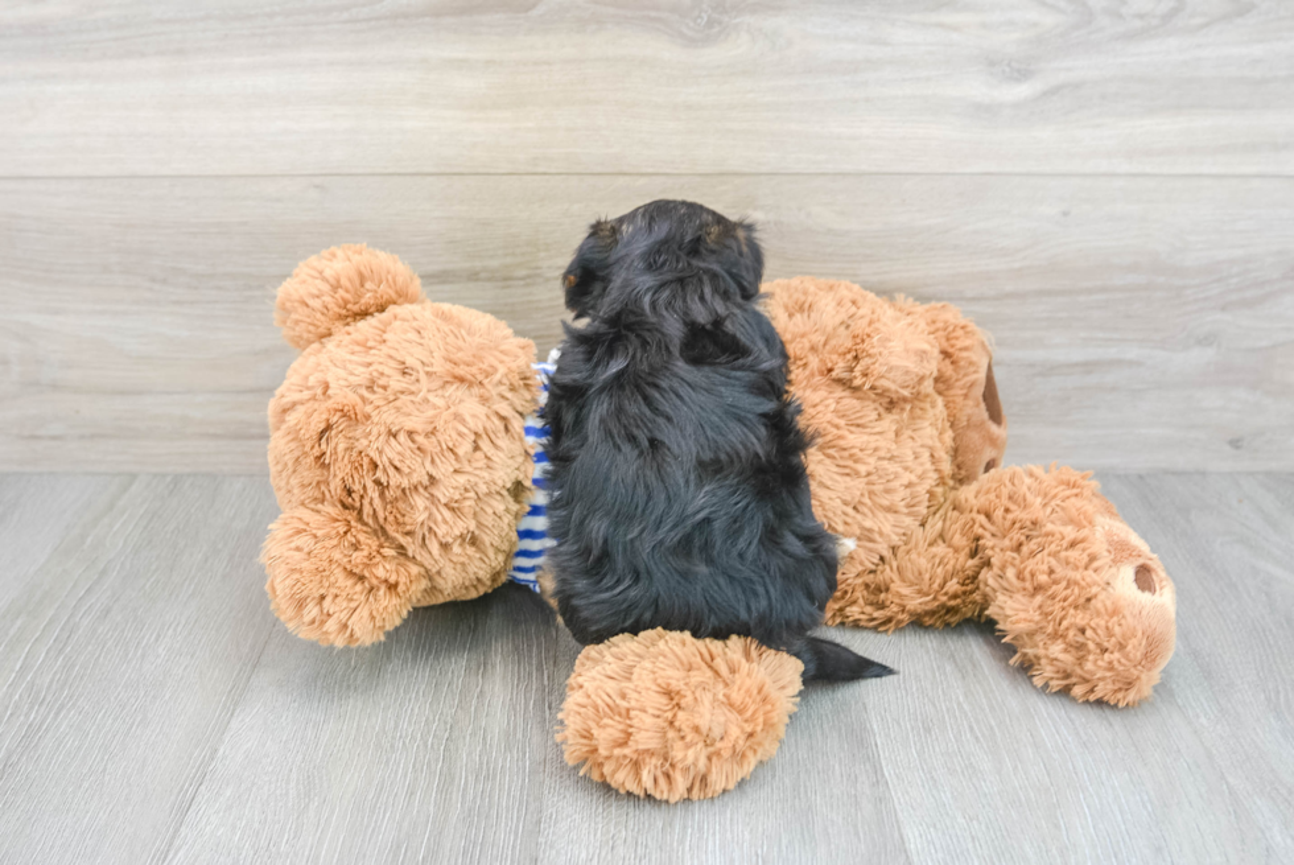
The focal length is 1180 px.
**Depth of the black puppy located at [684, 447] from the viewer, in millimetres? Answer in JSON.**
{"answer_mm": 543}

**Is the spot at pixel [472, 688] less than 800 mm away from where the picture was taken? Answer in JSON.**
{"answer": true}

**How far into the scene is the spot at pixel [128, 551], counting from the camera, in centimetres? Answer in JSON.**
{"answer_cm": 73.4}

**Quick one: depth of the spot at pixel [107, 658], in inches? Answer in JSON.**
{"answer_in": 25.0}

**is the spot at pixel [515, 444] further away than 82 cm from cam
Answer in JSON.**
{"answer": false}

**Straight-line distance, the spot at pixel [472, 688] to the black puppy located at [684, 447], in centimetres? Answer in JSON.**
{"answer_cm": 17.8}

